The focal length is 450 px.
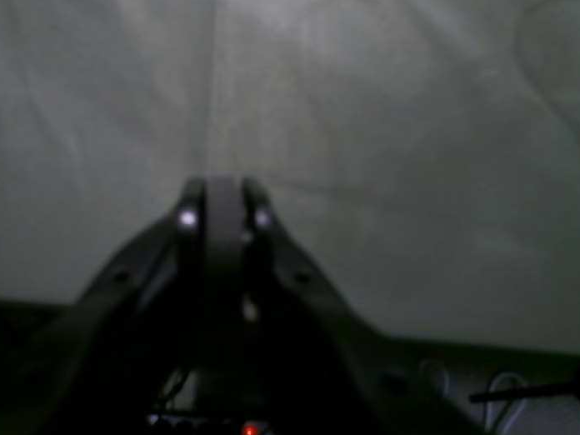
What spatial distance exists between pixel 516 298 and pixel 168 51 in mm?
236

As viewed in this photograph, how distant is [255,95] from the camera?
270mm

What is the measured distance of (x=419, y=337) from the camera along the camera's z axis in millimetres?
230

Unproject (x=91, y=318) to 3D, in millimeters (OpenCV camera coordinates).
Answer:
(-33, 17, 70)

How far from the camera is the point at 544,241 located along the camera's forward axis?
251 mm

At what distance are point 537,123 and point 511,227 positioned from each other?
0.210ft

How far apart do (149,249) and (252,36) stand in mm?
225

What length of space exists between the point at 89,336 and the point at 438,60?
10.63 inches

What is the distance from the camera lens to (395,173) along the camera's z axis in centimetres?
25.9

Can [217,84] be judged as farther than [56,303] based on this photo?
Yes

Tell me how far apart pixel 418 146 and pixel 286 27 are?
0.11 meters

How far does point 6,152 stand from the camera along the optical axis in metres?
0.25

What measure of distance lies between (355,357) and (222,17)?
0.27 metres

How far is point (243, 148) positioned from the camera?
258mm

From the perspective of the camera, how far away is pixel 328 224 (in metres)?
0.25

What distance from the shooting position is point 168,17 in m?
0.28

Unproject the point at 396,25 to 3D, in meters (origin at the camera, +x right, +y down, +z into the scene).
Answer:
(0.062, -0.115, 0.291)

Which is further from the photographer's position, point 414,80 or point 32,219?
point 414,80

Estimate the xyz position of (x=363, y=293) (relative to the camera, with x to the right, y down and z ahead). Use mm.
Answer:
(36, 38, 235)

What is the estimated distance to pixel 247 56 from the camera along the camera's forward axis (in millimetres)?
279
